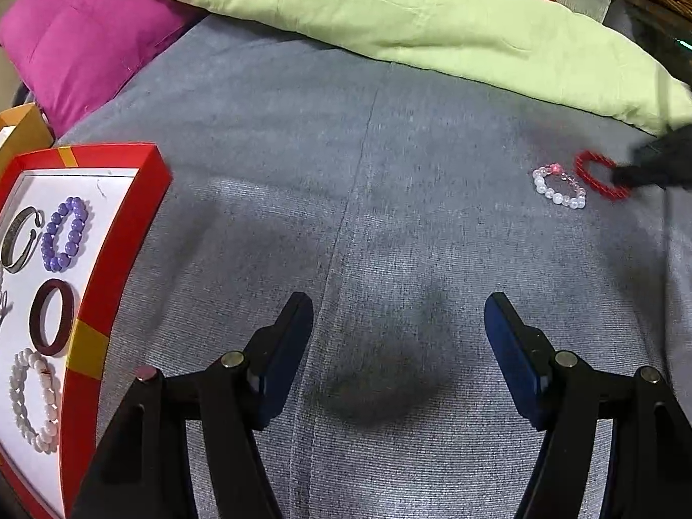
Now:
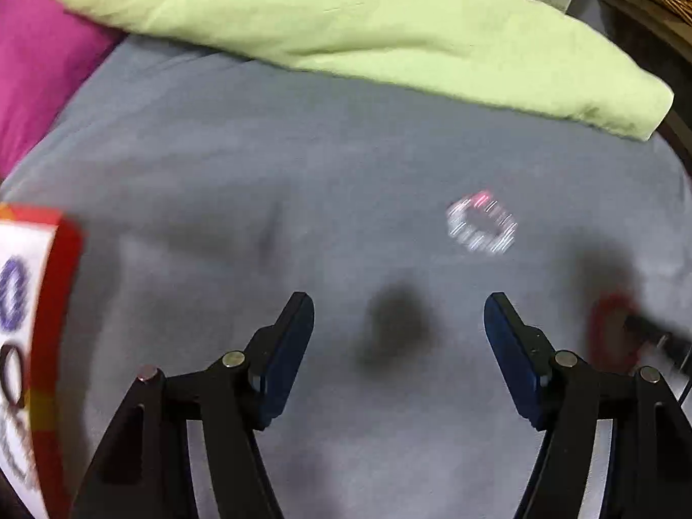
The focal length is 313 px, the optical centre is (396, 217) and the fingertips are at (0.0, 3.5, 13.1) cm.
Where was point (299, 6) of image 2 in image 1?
[379, 3]
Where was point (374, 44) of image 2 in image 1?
[449, 41]
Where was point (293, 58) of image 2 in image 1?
[375, 48]
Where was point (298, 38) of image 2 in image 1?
[382, 31]
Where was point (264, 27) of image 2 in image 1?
[350, 18]
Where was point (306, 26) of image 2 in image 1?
[389, 21]
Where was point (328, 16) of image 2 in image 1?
[407, 14]
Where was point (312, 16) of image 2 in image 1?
[395, 12]
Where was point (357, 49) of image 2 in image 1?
[433, 45]
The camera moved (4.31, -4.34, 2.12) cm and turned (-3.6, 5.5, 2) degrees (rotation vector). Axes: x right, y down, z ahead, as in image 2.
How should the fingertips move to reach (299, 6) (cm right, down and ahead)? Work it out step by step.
In image 1: (379, 3)
Lens distortion: too large to triangulate
Estimated depth ~ 22.8 cm
Right of the camera ~ -8.8 cm
Down from the camera ~ -19.3 cm
From the fingertips = (right, down, depth) - fingertips = (-8.8, -19.3, 22.8) - (0.0, 3.5, 13.1) = (-8.8, -22.8, 9.7) cm
Would closing now pinch that exact spot? no
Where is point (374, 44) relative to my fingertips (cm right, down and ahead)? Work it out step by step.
In image 1: (449, 41)
Lens distortion: too large to triangulate
Estimated depth ~ 27.0 cm
Right of the camera ~ -2.1 cm
Down from the camera ~ -16.9 cm
From the fingertips = (right, down, depth) - fingertips = (-2.1, -16.9, 27.0) - (0.0, 3.5, 13.1) = (-2.1, -20.4, 13.9) cm
Would closing now pinch that exact spot? no
